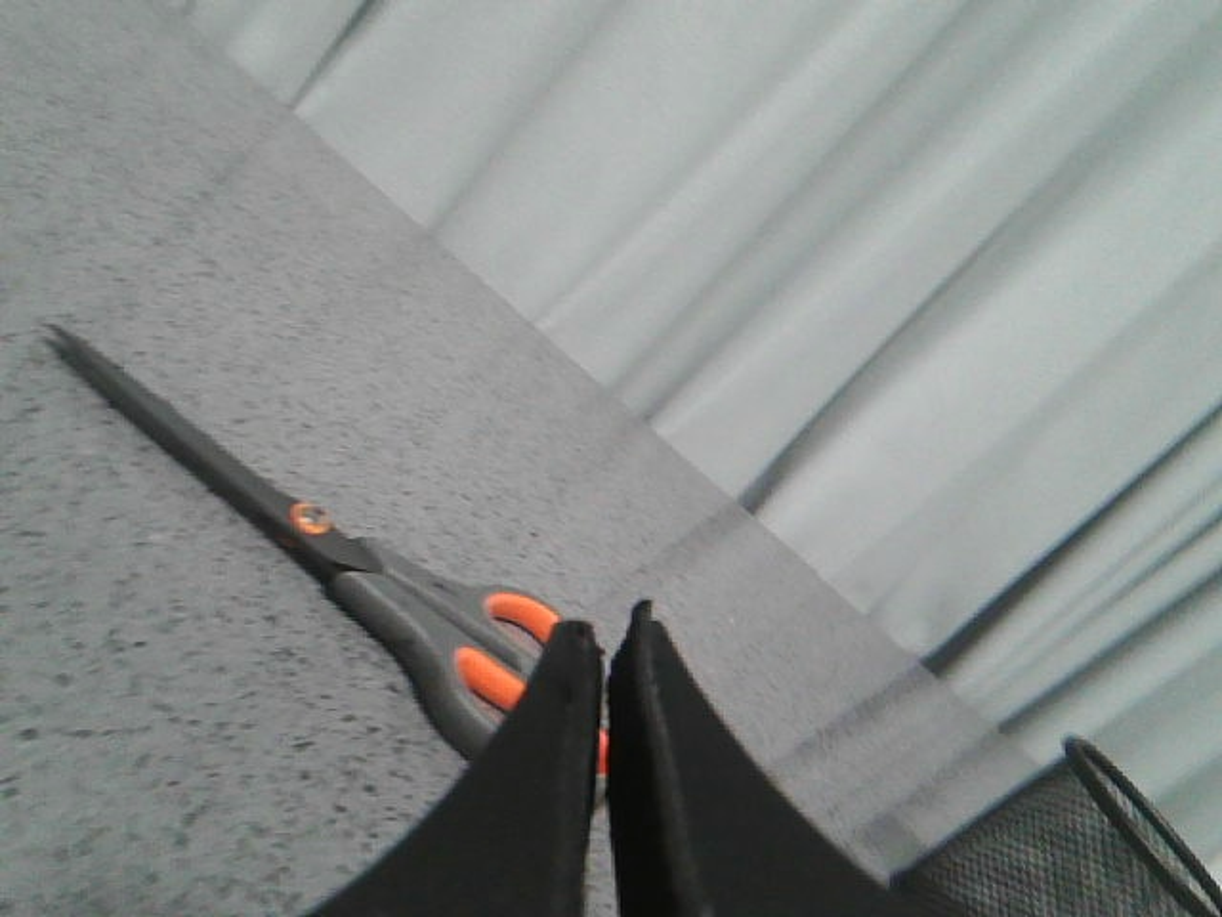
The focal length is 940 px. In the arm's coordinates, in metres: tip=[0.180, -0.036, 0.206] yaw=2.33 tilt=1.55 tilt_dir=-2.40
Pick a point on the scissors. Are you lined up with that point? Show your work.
Scissors: pixel (440, 625)
Spot straight below the gripper: below the picture
Gap right in the picture ≈ 0.021 m
Gap up in the picture ≈ 0.129 m
Picture right, in the arm's axes = (cos(yaw), sin(yaw)) = (cos(2.33), sin(2.33)) = (-0.688, 0.725)
Picture up, in the arm's axes = (-sin(yaw), cos(yaw)) = (-0.725, -0.688)
Move = gap right × picture right + gap up × picture up = 0.021 × (-0.688, 0.725) + 0.129 × (-0.725, -0.688) = (-0.108, -0.074) m
Goal = tip + move = (0.180, -0.036) + (-0.108, -0.074) = (0.072, -0.110) m
Length of the move = √((-0.108)² + (-0.074)²) = 0.131 m
Lined up (within 0.02 m)? 0.131 ≥ 0.02, so no
